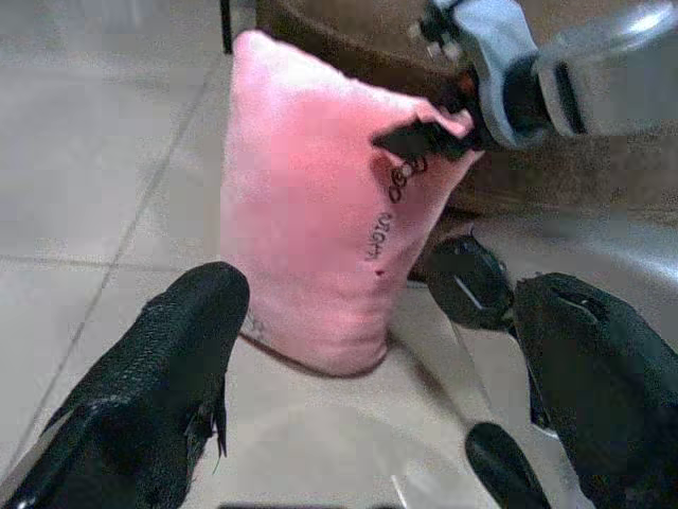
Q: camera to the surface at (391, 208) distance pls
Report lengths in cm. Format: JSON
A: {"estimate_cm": 41.9}
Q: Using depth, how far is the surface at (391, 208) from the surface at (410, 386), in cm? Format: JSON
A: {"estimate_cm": 32.0}
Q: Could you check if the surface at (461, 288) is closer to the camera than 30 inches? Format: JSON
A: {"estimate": true}
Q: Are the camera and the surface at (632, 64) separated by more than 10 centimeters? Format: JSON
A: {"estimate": true}
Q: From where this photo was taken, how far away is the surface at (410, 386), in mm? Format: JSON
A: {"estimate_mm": 628}
